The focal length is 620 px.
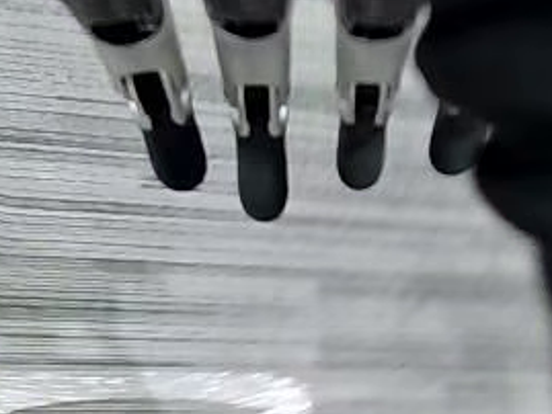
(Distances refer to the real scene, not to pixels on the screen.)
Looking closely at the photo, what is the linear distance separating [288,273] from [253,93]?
1.431 ft

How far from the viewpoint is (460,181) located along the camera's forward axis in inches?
24.75

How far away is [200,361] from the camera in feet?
1.780

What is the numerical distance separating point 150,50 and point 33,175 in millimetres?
475

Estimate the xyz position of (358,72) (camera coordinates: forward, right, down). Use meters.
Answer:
(0.150, 0.020, -0.031)

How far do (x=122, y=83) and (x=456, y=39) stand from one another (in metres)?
0.100

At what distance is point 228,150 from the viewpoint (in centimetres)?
60.3

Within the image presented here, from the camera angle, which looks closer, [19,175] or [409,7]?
[409,7]

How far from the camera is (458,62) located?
0.199 feet

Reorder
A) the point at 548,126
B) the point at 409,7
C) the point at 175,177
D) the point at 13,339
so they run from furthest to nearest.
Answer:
the point at 13,339, the point at 175,177, the point at 409,7, the point at 548,126

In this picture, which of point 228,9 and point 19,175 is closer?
point 228,9

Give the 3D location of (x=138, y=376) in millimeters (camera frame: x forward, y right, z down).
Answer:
(533, -119, 148)

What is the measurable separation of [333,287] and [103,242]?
0.693ft

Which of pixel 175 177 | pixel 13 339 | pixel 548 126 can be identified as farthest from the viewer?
pixel 13 339

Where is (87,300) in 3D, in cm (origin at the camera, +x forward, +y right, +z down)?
(54.6, -16.3, 8.2)

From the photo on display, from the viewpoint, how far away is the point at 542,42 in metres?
0.054

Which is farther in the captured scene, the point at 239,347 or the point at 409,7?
the point at 239,347

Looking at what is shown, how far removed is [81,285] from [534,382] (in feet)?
1.447

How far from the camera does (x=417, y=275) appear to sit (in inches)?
23.37

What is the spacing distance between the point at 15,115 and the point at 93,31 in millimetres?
497

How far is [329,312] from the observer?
1.872ft

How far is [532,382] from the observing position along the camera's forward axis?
580 mm

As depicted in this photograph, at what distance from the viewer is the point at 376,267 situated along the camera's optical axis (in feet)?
1.937
